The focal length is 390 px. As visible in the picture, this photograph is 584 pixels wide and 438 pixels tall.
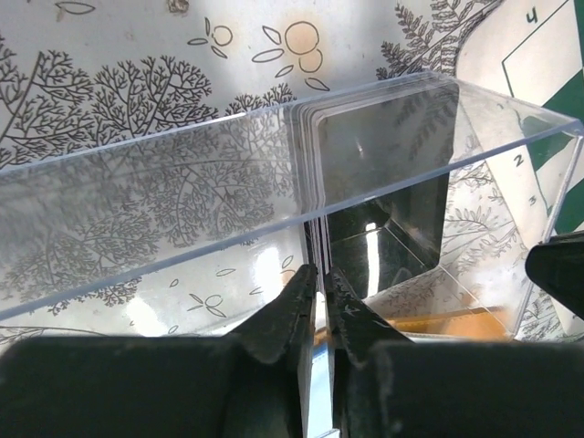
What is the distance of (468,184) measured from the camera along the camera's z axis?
0.607 ft

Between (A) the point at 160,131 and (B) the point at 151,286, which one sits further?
(B) the point at 151,286

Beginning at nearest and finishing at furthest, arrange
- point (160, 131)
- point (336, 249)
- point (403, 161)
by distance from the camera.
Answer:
1. point (403, 161)
2. point (160, 131)
3. point (336, 249)

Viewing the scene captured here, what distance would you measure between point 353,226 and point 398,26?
80 mm

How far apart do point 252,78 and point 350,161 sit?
45mm

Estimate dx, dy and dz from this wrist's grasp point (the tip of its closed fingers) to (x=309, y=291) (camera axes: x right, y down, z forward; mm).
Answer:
(-5, 1, -35)

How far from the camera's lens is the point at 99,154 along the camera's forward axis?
11.9 cm

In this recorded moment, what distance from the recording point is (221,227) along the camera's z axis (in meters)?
0.089

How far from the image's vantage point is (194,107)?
4.80 inches

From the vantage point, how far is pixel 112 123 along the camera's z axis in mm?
117

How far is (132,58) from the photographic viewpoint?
11.0cm

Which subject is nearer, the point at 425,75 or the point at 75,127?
the point at 75,127

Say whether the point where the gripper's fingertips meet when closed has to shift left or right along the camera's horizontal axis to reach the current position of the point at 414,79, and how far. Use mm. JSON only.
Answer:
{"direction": "right", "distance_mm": 34}

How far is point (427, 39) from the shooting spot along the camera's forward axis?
13.6 centimetres

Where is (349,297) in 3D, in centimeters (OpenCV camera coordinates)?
(1.6, 2.1, 10.6)

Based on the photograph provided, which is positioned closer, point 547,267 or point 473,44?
point 547,267

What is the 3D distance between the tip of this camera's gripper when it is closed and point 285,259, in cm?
2.3

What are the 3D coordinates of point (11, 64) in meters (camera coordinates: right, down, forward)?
(-0.069, -0.038, 0.102)

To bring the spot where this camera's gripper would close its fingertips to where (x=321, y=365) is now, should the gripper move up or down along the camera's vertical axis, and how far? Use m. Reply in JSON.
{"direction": "down", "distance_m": 0.056}

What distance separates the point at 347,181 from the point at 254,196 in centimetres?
2.3

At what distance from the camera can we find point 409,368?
1.23 inches

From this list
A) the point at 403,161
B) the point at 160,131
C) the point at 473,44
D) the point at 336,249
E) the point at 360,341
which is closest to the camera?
the point at 360,341

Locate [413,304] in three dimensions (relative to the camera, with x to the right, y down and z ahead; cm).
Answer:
(6.7, 4.7, 20.9)

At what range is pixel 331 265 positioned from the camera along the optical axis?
175 millimetres

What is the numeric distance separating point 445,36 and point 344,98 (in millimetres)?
46

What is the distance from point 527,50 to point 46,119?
17.3cm

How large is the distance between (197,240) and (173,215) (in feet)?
0.044
